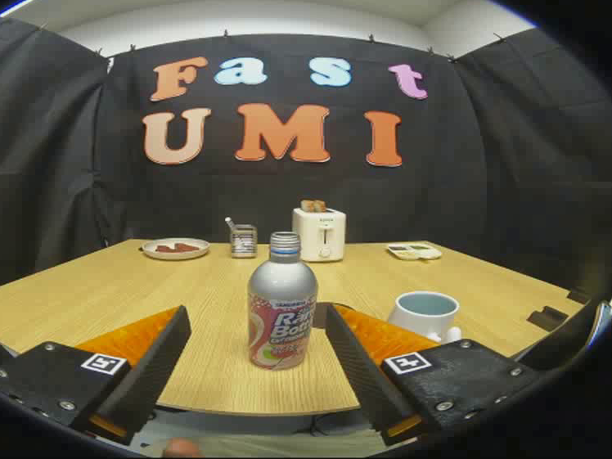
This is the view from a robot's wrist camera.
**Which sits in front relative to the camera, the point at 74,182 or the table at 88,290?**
the table at 88,290

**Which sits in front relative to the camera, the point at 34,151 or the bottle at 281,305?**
the bottle at 281,305

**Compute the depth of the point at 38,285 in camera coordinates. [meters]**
0.330 m

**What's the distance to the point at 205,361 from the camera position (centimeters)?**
24.9 cm

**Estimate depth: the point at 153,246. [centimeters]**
75.5 cm

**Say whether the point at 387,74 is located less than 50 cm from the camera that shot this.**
no

